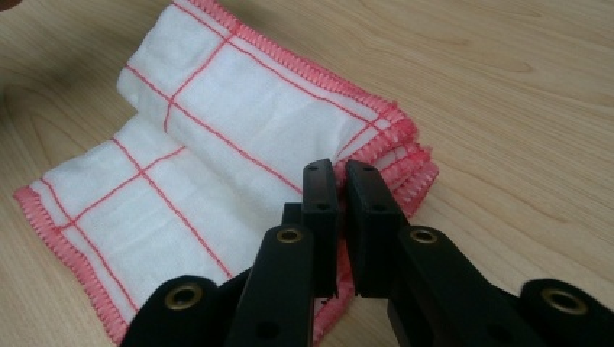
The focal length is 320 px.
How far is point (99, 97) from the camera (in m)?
0.194
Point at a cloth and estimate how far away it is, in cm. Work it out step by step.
Position in the image: (157, 210)
Edges: (67, 265), (338, 76)
Apparent size = √((338 - 67)² + (265 - 76)²) = 330 px
True size ≈ 13.3 cm
Distance from the camera = focal length × true size / apparent size = 320 × 13.3 / 330 = 12.9 cm
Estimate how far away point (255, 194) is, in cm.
11.0
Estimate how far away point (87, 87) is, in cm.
19.9
